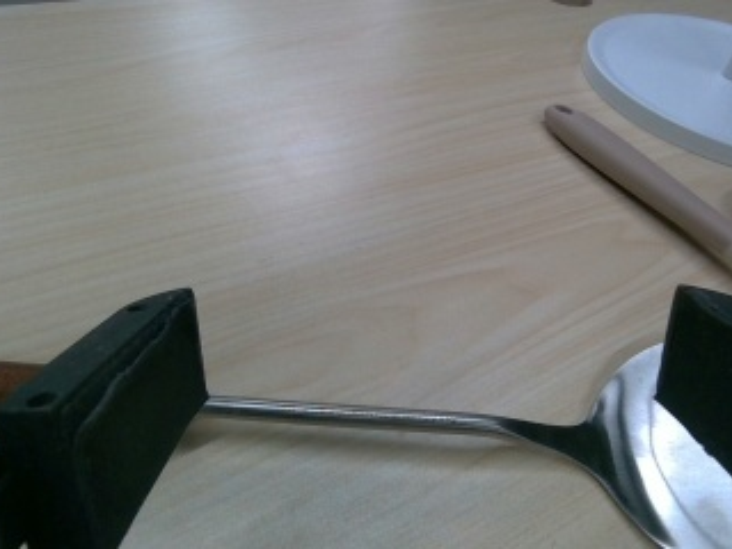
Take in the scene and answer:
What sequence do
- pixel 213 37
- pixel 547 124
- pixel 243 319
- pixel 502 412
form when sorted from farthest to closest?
1. pixel 213 37
2. pixel 547 124
3. pixel 243 319
4. pixel 502 412

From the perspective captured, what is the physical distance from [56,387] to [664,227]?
0.26 meters

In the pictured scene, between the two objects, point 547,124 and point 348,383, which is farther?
point 547,124

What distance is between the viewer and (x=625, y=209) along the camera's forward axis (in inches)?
9.77

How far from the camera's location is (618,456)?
16.0 centimetres

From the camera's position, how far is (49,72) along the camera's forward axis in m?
0.30

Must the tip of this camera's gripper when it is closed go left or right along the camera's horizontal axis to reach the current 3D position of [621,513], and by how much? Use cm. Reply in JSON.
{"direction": "right", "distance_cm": 6.5}

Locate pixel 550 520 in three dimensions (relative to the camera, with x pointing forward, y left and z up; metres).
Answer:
(0.148, -0.056, -0.074)

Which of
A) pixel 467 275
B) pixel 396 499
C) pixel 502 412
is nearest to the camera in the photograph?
pixel 396 499

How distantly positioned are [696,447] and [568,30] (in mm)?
354

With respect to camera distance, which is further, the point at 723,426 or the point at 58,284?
the point at 58,284

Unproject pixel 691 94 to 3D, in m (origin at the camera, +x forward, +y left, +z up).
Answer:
(0.316, -0.214, 0.118)

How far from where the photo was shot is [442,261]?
0.709 feet

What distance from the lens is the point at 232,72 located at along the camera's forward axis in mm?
314

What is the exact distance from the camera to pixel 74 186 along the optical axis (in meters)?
0.23

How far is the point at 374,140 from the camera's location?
275 millimetres

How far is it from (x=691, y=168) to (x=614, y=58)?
0.11m

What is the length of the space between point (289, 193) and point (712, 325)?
0.19 m

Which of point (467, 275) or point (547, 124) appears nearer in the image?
point (467, 275)

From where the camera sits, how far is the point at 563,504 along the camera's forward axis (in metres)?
0.15

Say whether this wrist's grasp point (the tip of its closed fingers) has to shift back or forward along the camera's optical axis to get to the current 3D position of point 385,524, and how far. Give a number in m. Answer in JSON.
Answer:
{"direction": "forward", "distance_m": 0.032}

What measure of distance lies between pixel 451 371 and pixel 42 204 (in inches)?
7.59

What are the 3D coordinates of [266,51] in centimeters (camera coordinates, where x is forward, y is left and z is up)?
(33.4, 6.6, 15.0)

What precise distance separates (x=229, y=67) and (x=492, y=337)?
24.1 centimetres

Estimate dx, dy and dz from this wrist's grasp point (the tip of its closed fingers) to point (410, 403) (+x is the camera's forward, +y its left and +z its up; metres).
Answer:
(0.058, -0.002, -0.037)

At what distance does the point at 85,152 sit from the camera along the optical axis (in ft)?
0.83

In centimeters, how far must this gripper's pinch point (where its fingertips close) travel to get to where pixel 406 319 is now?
8.2
